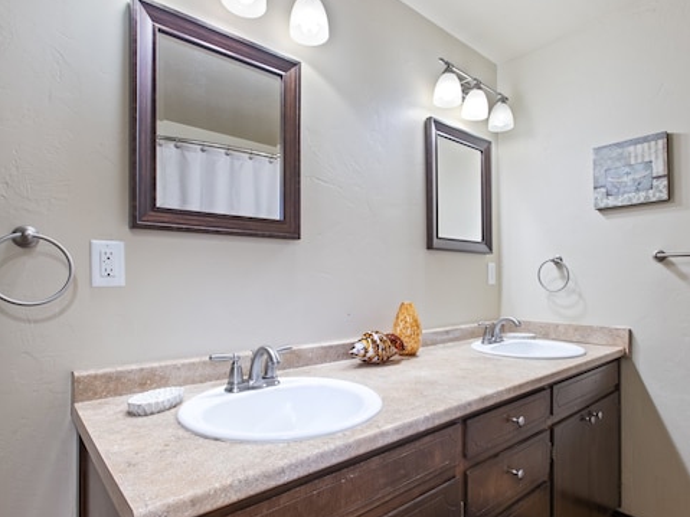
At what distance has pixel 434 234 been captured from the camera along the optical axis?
178 centimetres

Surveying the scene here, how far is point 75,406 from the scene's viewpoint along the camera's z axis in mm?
942

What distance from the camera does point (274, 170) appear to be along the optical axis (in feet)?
4.29

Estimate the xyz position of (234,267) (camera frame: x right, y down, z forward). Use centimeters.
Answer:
(-33, 3, 123)

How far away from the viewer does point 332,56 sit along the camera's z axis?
58.5 inches

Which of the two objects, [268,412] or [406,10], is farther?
[406,10]

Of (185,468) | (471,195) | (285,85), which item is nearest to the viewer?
(185,468)

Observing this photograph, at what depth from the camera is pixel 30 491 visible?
0.91 m

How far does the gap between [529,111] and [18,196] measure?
210cm

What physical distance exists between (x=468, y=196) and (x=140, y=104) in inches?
57.9

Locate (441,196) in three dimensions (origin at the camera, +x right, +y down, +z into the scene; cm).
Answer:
(45, -28, 185)

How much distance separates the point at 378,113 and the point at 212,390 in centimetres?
118

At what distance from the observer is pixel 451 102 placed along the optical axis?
5.91 feet

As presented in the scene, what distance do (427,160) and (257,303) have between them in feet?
3.29

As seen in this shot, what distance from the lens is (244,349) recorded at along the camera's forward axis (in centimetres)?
123

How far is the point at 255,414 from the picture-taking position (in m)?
1.01

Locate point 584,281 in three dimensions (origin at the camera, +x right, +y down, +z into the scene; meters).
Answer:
(1.11, 0.11, 1.81)

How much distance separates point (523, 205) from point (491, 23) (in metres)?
0.86

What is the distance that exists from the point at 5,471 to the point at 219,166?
871 millimetres

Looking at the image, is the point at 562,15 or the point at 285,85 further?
the point at 562,15

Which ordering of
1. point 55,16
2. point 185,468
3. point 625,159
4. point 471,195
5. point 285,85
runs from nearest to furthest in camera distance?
point 185,468, point 55,16, point 285,85, point 625,159, point 471,195

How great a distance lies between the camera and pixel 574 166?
73.6 inches
